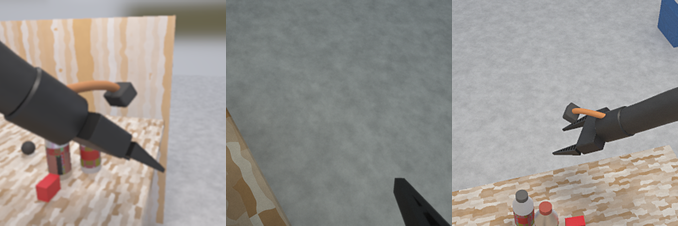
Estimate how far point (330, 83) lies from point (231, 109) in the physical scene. 39.4 cm
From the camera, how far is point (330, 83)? 108.2 cm
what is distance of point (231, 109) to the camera 92.8 cm
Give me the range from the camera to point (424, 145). 101.8 cm
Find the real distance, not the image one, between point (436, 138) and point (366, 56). 45.8 cm
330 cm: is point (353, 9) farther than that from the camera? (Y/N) N
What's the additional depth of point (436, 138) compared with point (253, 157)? 81.4 cm
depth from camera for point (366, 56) 120.2 cm
